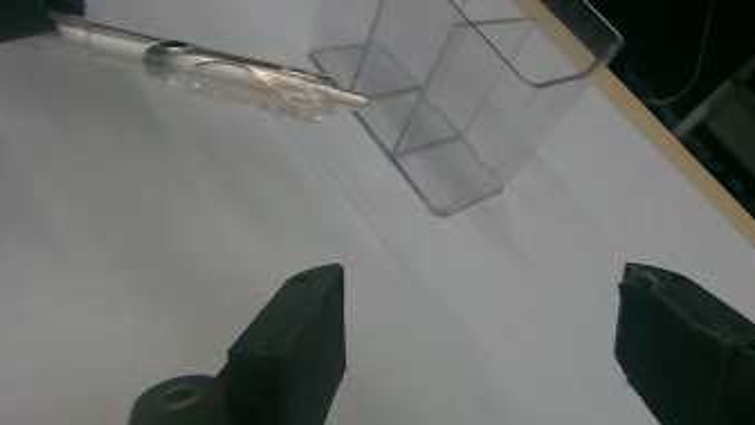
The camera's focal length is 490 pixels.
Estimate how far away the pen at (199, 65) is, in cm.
14.2
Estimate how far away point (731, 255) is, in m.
0.358
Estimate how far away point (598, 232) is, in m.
0.303
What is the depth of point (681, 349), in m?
0.079
